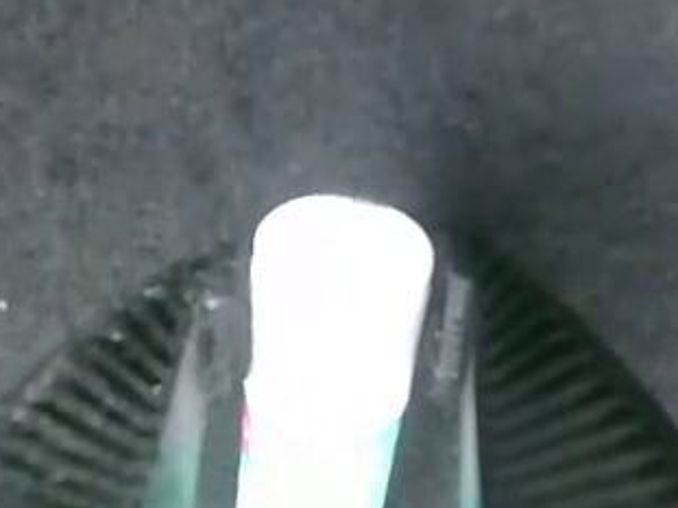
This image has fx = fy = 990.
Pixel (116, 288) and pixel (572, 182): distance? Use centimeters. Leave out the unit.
6.7
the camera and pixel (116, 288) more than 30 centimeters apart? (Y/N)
N.
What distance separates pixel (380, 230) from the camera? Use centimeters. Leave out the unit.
13.0
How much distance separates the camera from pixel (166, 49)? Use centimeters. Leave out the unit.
11.9
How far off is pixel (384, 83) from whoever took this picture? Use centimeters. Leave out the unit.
11.7
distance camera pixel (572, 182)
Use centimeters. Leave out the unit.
12.2
